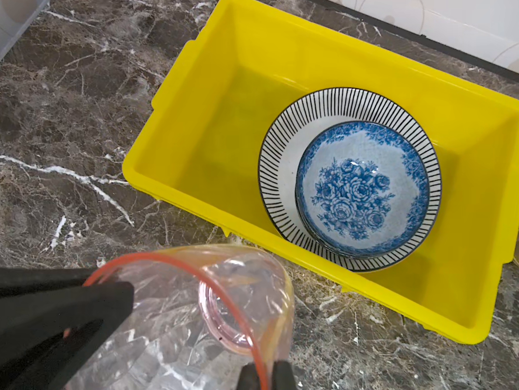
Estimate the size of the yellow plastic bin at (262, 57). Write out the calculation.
Actual span ≈ 37.5 cm
Edge pixels: (168, 74), (515, 234)
Apparent span = √((515 - 168)² + (234 - 74)²) = 382 px
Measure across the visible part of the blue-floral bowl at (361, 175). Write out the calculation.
Actual span ≈ 11.7 cm
Edge pixels: (362, 121), (362, 258)
Apparent span = 258 - 121 = 137 px
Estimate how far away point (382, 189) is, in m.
0.299
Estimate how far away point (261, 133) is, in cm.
40.0
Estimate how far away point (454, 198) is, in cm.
36.4
